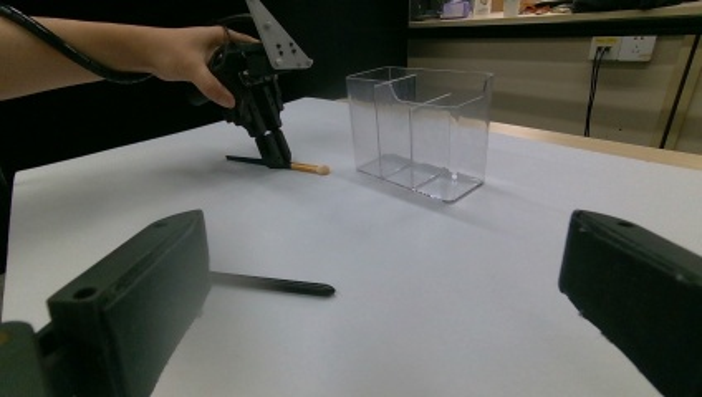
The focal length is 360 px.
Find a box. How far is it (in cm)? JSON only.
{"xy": [419, 108], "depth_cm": 29.5}
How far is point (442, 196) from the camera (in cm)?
31.6
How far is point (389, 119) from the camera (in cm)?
32.7
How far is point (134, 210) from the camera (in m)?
0.360
